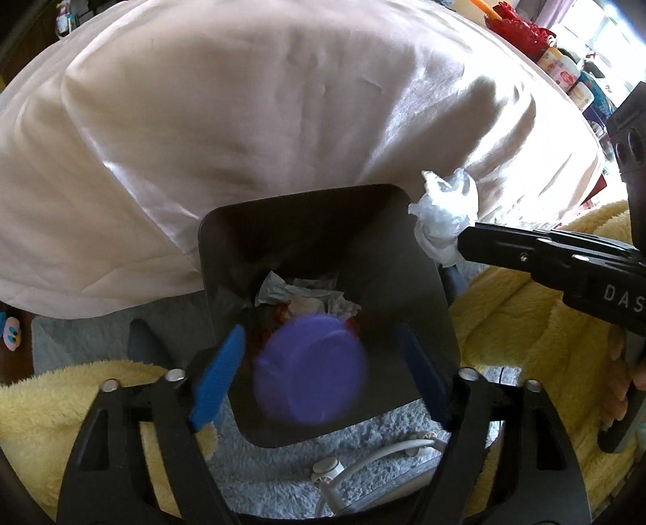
Prompt: From this vantage point, how far off is the point at (380, 265)? Reply in plain English.
Response: The point at (380, 265) sits about 28.2 cm away.

Prompt: Find the depth of the point at (440, 243). Reply in plain English.
Response: That's 11.8 cm.

Prompt: Give the 3D distance separating the point at (440, 243) and the point at (354, 116). Reply in plain English.
Response: About 8.1 cm apart.

Prompt: Please tell me the depth of the point at (419, 154) as seen from the camera. Reply in plain English.
Response: About 16.3 cm.

